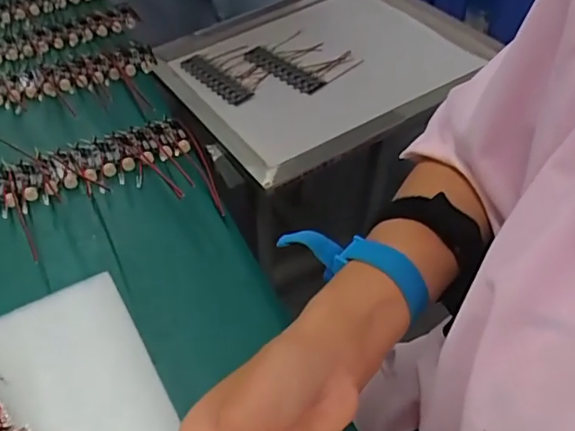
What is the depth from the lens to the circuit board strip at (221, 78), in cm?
95.8
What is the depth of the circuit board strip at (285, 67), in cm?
96.7
